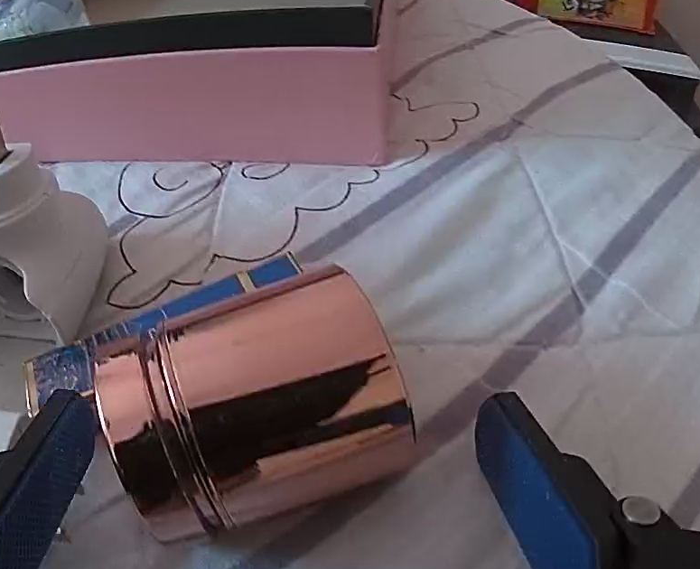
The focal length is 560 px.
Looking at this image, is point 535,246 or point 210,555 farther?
point 535,246

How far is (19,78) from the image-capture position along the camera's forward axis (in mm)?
182

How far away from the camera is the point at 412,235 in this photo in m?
0.170

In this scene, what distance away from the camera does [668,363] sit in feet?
0.435

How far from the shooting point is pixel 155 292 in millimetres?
160

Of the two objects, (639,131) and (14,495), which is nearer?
(14,495)

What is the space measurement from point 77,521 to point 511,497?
0.095 meters

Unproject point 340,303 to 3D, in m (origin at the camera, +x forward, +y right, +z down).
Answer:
(0.106, -0.002, 0.004)

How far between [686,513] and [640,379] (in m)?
0.038

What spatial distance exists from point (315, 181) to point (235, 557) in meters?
0.127

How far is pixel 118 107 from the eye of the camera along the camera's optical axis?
19.0cm

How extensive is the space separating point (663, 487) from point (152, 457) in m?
0.112

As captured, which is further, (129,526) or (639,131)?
(639,131)

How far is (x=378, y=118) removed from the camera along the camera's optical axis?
18.5 cm

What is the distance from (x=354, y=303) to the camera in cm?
10.6

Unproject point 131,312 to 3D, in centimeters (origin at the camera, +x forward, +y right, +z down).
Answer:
(15.5, -6.4, 0.9)

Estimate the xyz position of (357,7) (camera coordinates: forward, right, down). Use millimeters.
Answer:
(160, 4, -86)

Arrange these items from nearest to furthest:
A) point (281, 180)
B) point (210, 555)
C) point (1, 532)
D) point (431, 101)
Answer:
1. point (1, 532)
2. point (210, 555)
3. point (281, 180)
4. point (431, 101)

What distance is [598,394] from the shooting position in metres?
0.129

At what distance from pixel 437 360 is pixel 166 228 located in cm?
9.9

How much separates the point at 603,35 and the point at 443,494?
119.8 centimetres

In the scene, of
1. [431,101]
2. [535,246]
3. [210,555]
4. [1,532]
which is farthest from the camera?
[431,101]

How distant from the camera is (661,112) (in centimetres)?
22.3
